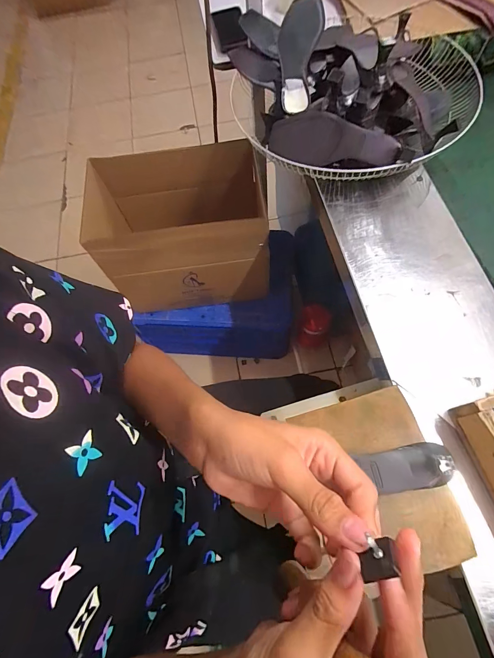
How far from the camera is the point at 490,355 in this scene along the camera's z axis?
0.44 metres

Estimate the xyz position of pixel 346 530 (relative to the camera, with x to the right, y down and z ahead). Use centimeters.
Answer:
(5.4, 11.1, 17.4)

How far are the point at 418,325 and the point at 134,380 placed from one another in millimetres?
401

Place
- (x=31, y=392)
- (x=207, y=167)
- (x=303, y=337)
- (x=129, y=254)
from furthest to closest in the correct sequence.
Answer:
(x=303, y=337) > (x=207, y=167) > (x=129, y=254) > (x=31, y=392)

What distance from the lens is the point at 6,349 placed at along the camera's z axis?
22.8 centimetres

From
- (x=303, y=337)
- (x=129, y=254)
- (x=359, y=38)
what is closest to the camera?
(x=359, y=38)

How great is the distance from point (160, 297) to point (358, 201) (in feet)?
2.06

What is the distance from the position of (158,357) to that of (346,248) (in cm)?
34.1

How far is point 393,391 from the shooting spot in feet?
1.30

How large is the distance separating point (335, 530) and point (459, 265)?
18.34 inches

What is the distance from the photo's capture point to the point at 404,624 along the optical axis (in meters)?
0.15

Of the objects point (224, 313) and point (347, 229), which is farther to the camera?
point (224, 313)

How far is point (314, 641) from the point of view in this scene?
16.0 centimetres

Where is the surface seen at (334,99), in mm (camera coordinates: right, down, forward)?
(131, -343, 474)

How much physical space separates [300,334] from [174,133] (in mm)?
1525

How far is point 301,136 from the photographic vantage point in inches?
19.81

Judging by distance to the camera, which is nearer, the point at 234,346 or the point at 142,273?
the point at 142,273

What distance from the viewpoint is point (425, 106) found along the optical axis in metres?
0.54

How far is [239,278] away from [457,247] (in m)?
0.56

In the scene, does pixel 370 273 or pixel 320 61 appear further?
pixel 320 61

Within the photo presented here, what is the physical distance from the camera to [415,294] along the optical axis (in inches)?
19.01

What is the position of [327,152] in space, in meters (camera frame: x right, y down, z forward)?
(0.132, -0.289, 0.519)

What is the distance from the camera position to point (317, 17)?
508 millimetres
